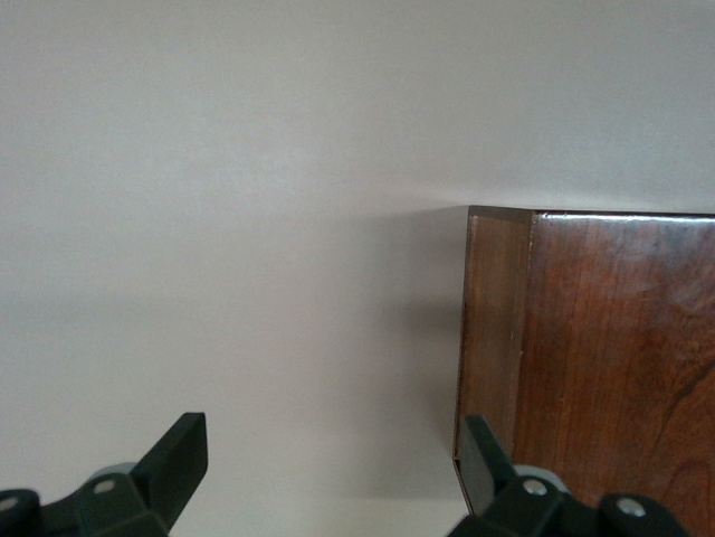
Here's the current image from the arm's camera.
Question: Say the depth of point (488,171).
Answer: Somewhere near 0.532 m.

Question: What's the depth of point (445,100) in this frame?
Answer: About 0.519 m from the camera.

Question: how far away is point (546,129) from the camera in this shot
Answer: I'd say 0.522 m.

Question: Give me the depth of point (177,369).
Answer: Around 0.582 m.

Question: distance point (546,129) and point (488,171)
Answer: approx 0.085 m

